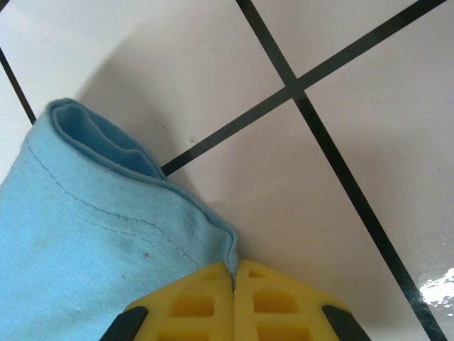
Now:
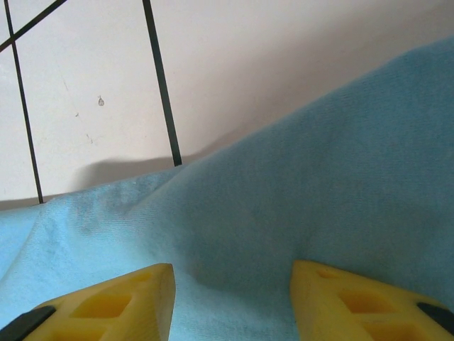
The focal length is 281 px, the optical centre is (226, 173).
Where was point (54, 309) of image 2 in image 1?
on the gripper
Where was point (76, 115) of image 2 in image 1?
out of view
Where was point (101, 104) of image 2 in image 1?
out of view
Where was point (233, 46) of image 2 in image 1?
out of view
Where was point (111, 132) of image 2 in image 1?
out of view
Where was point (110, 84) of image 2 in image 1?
out of view
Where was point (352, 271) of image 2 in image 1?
on the gripper
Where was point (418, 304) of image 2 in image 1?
on the gripper
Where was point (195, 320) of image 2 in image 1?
out of view
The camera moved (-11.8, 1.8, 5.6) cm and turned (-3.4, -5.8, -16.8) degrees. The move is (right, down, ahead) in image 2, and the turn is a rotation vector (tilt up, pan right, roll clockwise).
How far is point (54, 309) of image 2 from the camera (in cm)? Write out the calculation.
Same point in image 1: it moves with the camera, so can't triangulate
Depth by eye ≈ 6.3 cm
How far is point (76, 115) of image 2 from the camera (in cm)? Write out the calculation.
Same point in image 1: out of view, so can't triangulate
Depth by eye ≈ 14.1 cm
